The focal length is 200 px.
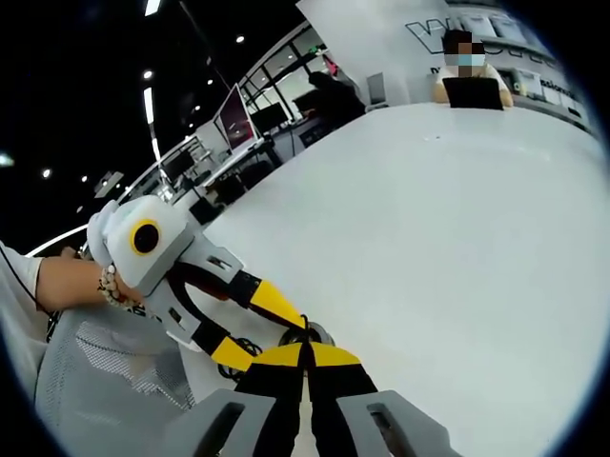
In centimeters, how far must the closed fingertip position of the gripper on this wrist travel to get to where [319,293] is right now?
6.3

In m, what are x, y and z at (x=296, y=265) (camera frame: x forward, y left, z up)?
(0.232, 0.012, -0.025)

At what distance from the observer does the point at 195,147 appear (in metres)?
4.43

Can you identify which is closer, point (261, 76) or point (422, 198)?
point (422, 198)

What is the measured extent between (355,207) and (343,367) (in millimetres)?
221

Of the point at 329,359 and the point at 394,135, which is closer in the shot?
the point at 329,359

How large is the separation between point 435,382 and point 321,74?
8.018 feet

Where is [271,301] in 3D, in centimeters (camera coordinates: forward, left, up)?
(14.0, 2.6, -4.2)

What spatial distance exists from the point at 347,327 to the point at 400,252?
8.6 centimetres

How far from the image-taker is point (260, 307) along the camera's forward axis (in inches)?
5.38

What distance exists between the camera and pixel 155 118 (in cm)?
262.2

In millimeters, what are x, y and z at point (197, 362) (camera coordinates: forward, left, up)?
(180, 127, -139)

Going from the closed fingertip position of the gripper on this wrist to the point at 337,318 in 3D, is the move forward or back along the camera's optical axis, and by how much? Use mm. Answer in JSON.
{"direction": "forward", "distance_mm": 32}

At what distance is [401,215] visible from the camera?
0.21 meters

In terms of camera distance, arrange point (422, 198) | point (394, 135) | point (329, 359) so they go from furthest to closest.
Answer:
1. point (394, 135)
2. point (422, 198)
3. point (329, 359)

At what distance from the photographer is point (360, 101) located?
5.572 ft

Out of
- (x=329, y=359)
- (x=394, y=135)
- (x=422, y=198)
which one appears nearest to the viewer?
(x=329, y=359)

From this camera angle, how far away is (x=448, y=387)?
0.08 meters

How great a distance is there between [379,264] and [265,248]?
17.2 centimetres

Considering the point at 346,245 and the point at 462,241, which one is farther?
the point at 346,245

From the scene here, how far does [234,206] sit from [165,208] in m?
0.45

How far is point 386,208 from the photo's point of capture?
23.2cm

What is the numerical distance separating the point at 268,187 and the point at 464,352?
0.54 meters

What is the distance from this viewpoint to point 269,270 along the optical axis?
0.813 feet

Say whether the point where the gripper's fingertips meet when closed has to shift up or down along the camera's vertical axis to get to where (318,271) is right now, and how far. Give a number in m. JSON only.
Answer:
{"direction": "up", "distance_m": 0.032}

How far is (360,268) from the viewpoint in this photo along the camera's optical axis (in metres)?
0.18

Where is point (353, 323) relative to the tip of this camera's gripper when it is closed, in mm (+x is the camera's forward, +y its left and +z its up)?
(22, -32, -1)
